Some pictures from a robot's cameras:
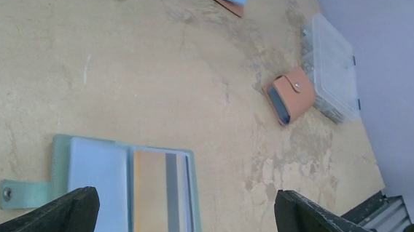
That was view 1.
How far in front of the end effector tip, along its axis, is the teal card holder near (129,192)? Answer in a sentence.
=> The fingertips would come level with the teal card holder near (129,192) after a forward move of 88 mm.
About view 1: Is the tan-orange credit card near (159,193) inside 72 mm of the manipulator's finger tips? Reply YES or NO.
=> NO
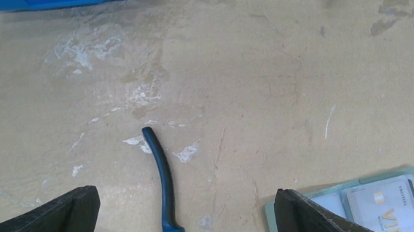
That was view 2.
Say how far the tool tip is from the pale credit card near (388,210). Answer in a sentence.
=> From the fingertips, the distance to the pale credit card near (388,210) comes to 234 mm.
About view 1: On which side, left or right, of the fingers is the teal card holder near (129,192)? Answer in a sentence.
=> For alignment with the teal card holder near (129,192), the direction of travel is left.
